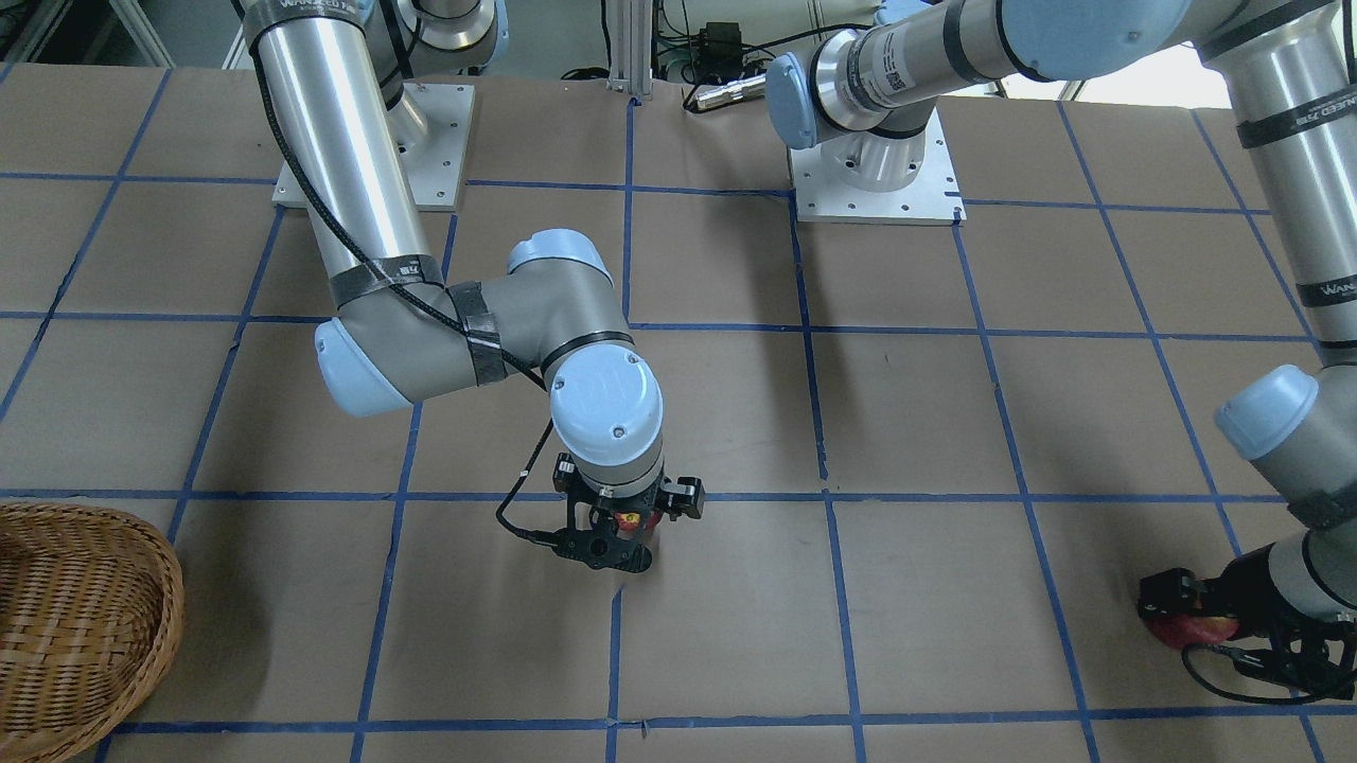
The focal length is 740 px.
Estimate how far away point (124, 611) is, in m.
0.74
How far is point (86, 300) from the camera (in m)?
0.95
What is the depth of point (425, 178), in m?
1.06
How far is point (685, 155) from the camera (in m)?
1.14
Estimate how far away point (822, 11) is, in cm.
236.1
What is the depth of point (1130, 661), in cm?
78.9
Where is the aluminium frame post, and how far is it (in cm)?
(631, 25), 109.4 cm
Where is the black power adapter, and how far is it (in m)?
(718, 48), 2.227 m
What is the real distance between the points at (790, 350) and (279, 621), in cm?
66.2
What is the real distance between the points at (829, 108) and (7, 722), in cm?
104.9
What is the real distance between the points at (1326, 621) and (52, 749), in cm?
109.1
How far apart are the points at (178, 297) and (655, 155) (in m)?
0.68
